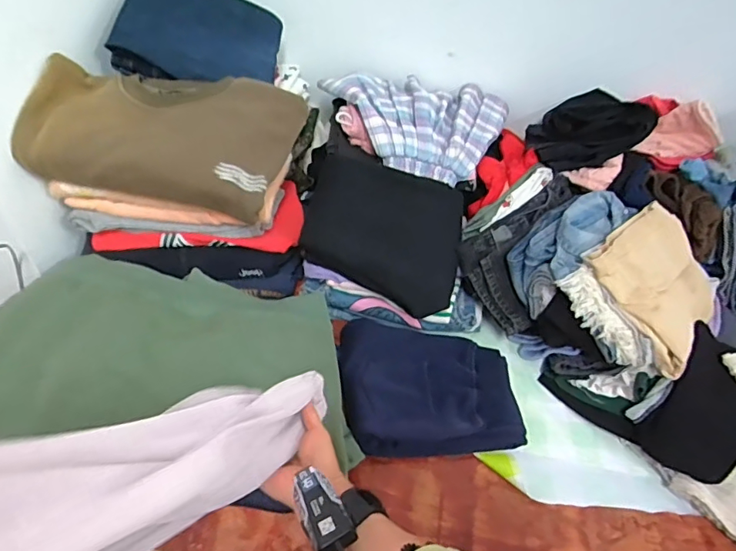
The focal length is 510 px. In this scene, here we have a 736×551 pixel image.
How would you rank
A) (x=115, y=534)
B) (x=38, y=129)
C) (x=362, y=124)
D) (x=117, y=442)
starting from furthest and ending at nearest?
(x=362, y=124)
(x=38, y=129)
(x=117, y=442)
(x=115, y=534)

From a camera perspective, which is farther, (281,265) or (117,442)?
(281,265)

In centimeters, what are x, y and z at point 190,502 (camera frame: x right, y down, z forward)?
(-14.1, 18.0, 40.5)

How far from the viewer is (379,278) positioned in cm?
83.1

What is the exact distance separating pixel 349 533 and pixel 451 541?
15.65 inches

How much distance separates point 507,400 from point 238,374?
42.7 centimetres

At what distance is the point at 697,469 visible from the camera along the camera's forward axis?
0.755 meters

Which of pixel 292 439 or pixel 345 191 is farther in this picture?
pixel 345 191

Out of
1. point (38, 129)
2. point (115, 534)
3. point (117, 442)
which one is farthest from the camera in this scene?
point (38, 129)

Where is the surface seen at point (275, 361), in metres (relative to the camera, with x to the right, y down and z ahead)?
(-0.136, 0.125, 0.747)

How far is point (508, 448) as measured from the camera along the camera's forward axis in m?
0.792

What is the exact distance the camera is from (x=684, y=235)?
865 mm

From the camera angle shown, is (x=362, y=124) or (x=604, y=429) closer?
(x=604, y=429)

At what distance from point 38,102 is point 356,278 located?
54.3 centimetres

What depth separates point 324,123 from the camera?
114.1cm

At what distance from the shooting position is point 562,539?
28.29 inches

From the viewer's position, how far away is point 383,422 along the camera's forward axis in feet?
2.480

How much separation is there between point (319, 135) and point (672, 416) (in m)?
0.858

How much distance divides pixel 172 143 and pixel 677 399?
839 mm

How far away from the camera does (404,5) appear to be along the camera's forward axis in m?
1.358

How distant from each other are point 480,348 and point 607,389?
0.693 ft

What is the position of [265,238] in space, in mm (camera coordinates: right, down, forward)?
(-175, -62, 869)

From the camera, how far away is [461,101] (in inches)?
40.59
